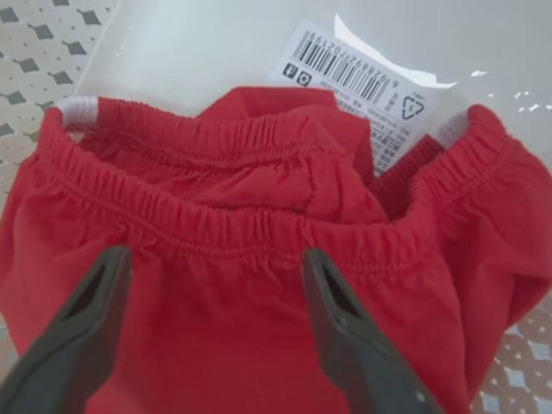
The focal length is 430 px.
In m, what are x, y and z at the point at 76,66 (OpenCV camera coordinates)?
(-0.083, -0.060, 0.174)

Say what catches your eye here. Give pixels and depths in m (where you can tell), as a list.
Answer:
- barcode sticker (353,74): 0.190 m
- red garment (256,332)

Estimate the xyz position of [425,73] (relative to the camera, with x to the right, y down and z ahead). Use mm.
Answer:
(62, -55, 193)

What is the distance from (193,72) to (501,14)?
12.7cm

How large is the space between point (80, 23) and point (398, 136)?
13.9cm

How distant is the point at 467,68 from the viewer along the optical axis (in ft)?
0.64

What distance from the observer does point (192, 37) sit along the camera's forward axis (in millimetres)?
181

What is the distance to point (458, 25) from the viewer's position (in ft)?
0.63

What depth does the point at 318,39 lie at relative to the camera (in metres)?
0.19

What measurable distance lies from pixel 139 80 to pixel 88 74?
2.2 centimetres

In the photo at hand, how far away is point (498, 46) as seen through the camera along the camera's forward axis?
0.628ft

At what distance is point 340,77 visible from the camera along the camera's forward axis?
0.19 m

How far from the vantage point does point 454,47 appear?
0.632ft

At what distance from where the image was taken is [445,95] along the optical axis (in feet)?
0.64

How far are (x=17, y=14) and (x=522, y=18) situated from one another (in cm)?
19.4
